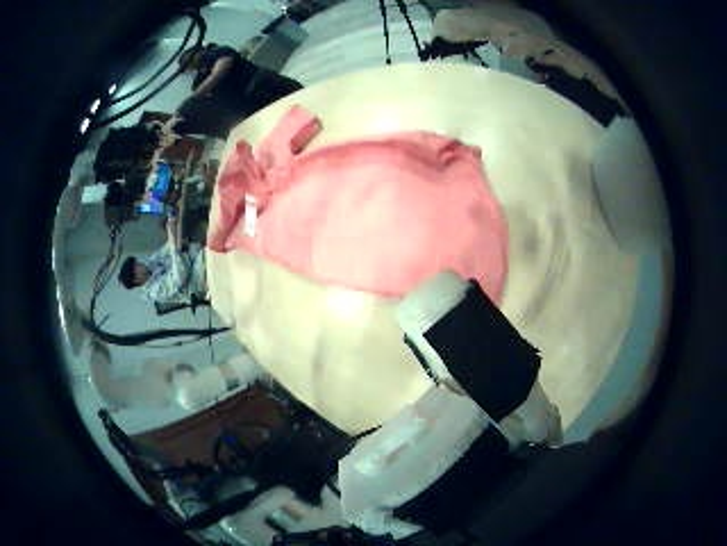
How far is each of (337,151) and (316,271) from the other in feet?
0.60

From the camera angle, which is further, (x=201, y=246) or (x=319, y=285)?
(x=201, y=246)

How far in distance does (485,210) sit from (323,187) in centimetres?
22.7

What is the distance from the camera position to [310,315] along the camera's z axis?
0.31m

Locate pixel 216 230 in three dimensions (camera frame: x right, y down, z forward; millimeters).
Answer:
(-355, -94, 348)

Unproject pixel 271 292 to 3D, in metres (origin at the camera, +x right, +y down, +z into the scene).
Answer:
(-0.196, 0.054, 0.361)

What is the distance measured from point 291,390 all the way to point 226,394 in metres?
1.60

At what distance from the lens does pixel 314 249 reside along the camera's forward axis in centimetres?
26.1

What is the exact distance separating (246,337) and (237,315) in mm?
79

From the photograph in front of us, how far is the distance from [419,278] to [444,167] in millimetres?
136

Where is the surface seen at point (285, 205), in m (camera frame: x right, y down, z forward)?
(-0.135, -0.115, 0.292)

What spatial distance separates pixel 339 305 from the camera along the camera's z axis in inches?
10.75

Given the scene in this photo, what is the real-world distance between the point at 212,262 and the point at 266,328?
1.413 feet

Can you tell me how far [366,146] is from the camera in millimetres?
193

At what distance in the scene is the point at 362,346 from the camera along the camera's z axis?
26.0 centimetres

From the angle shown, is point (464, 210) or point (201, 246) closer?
point (464, 210)

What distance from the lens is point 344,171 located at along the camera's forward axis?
23.4 cm

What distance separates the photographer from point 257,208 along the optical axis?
30.5 cm

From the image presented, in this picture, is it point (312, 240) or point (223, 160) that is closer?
point (312, 240)

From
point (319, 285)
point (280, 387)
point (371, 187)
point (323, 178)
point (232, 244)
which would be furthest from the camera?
point (280, 387)

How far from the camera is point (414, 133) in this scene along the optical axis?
0.508ft

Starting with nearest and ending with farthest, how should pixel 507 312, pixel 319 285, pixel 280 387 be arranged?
pixel 507 312, pixel 319 285, pixel 280 387

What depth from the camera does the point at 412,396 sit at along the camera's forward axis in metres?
0.23
